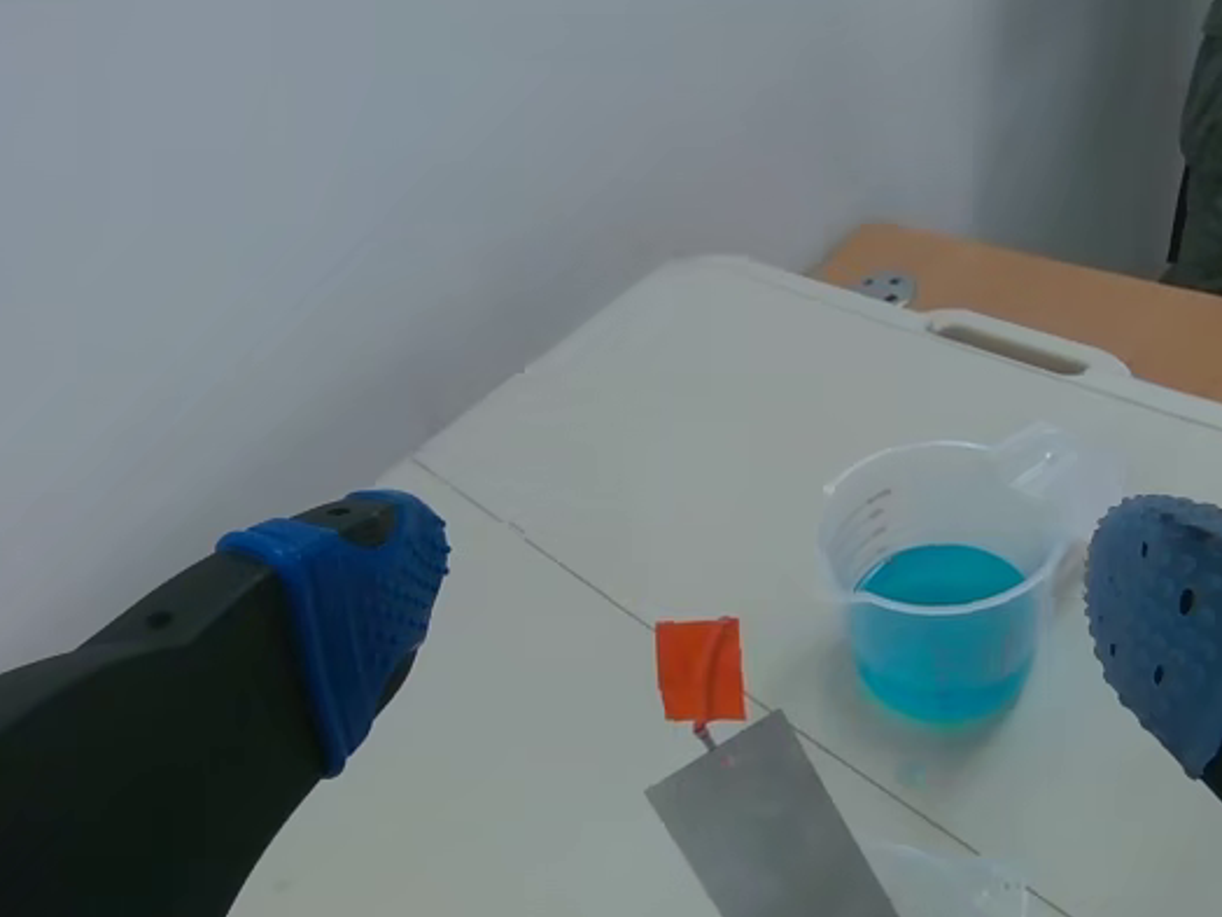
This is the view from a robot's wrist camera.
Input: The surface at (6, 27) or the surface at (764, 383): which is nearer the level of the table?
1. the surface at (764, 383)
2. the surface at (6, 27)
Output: 1
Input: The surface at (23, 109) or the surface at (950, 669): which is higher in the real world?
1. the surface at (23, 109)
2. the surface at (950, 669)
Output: 1
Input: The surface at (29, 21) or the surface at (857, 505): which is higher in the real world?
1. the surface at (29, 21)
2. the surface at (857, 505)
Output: 1
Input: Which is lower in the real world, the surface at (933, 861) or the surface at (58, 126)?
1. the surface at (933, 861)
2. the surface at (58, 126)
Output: 1
